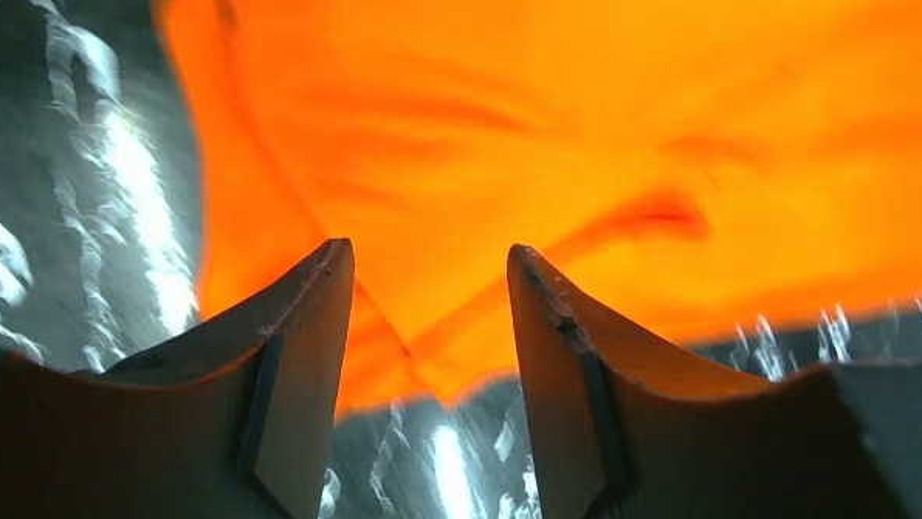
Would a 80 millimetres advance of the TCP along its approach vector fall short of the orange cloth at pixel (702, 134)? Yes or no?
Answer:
yes
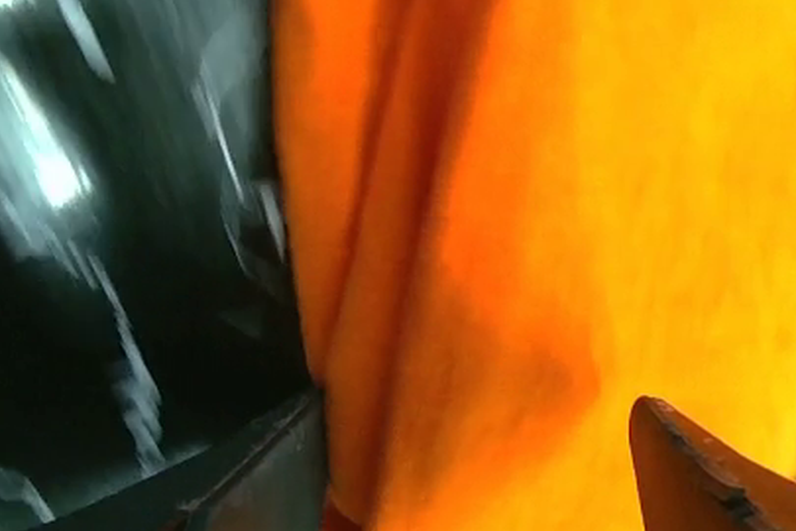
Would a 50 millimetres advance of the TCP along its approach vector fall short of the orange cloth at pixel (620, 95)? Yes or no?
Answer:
no
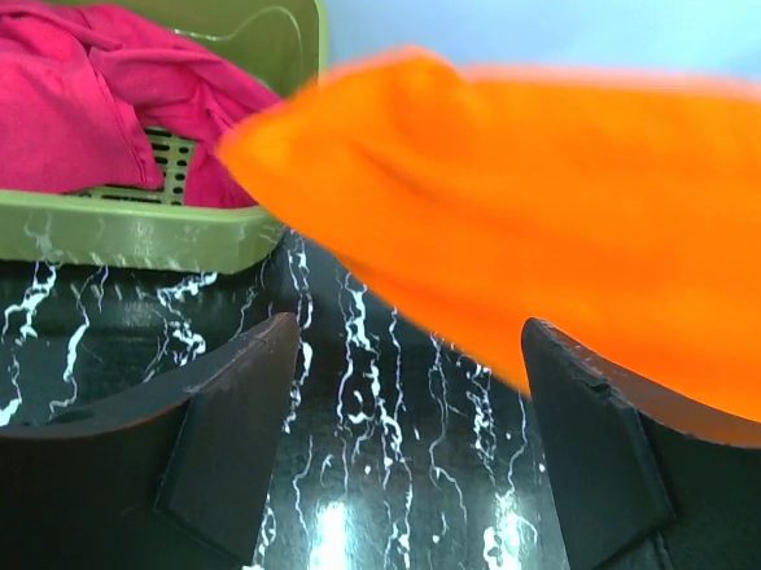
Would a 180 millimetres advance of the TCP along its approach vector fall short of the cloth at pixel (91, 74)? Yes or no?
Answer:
yes
